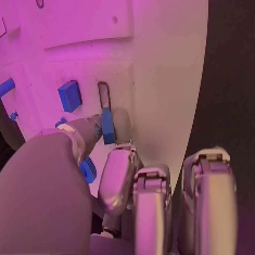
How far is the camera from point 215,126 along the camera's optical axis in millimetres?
115

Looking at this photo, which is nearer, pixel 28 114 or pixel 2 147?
pixel 28 114

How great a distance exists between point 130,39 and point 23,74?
183 millimetres

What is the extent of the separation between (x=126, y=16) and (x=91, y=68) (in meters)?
0.05

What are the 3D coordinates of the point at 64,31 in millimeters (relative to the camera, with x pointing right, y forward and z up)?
(-55, 122, 74)

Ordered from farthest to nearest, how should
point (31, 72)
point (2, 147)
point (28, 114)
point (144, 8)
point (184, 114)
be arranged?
point (2, 147)
point (28, 114)
point (31, 72)
point (184, 114)
point (144, 8)

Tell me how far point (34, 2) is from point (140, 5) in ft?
0.37

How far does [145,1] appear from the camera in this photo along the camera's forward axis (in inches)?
3.62

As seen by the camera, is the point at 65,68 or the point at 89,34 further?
the point at 65,68

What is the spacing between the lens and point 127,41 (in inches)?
4.43

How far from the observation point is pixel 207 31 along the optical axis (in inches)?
3.39

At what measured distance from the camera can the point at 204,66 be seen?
0.323 ft

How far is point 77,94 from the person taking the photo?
0.485ft

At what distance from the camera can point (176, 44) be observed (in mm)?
99

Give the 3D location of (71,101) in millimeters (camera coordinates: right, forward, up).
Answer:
(-56, 142, 22)

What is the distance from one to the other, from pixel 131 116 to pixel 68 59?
0.08 metres

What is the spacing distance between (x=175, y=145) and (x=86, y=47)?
0.11m

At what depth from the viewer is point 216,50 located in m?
0.09

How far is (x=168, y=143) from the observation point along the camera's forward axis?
142 mm

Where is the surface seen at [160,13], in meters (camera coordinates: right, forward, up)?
(0.025, 0.093, 0.063)

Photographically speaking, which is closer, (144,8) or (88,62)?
(144,8)

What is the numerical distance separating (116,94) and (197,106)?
0.07 m

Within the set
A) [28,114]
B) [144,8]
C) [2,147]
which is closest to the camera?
[144,8]
